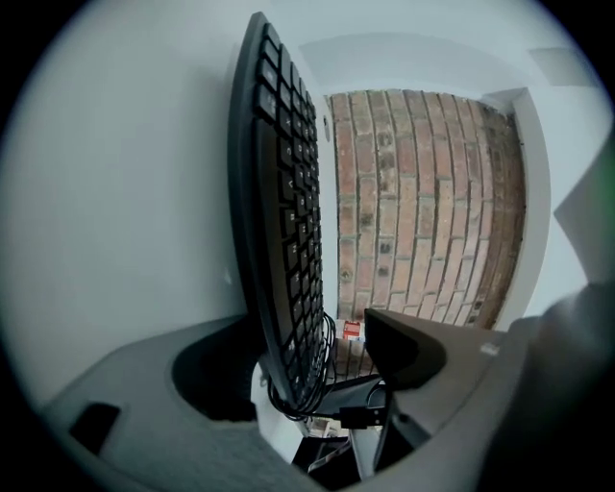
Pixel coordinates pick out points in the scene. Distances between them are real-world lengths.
Straight-line distance, pixel (325, 181) to pixel (363, 208)?
17.2cm
Determine the distance from pixel (387, 216) to pixel (323, 137).
28.6cm
Please determine whether pixel (387, 216) is closer to the camera than pixel (347, 351).
yes
How far apart are pixel (347, 351) and pixel (355, 370) in real space, point to point?
16.5cm
How much more depth does pixel (332, 214) have than pixel (325, 181)?
7.1cm
What's the camera's distance to pixel (355, 370)?
58.5cm
